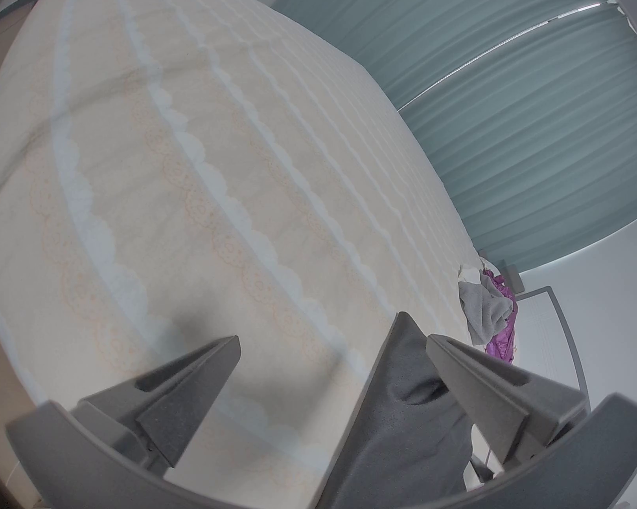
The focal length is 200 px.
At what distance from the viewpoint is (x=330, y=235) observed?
0.186m

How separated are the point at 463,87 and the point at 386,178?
140.1 centimetres

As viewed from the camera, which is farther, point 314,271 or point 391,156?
point 391,156

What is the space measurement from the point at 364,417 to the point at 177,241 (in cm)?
17.4

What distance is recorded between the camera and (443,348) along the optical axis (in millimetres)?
77

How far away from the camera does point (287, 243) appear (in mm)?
150

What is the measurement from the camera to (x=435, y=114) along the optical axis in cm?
110.2

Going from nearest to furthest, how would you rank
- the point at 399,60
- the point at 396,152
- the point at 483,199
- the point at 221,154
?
the point at 221,154, the point at 396,152, the point at 399,60, the point at 483,199

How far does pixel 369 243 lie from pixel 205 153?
177 millimetres

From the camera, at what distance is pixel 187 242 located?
0.103m

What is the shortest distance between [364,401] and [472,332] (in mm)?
430

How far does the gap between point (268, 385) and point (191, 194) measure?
0.121 meters

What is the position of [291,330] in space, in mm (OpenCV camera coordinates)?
(-18, 50, 129)

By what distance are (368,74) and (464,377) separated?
4.641 feet

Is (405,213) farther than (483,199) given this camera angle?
No

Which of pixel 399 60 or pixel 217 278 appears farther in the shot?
pixel 399 60

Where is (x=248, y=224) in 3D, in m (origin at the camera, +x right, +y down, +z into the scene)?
(-0.047, -0.020, 0.133)

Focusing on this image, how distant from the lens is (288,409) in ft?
0.346

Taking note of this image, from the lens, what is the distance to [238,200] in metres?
0.133

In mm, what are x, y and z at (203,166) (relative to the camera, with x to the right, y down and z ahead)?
(-79, -58, 121)

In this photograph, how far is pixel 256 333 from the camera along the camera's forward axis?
0.113 meters

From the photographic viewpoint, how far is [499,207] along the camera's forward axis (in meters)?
1.182

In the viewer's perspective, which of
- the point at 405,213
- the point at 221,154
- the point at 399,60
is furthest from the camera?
the point at 399,60
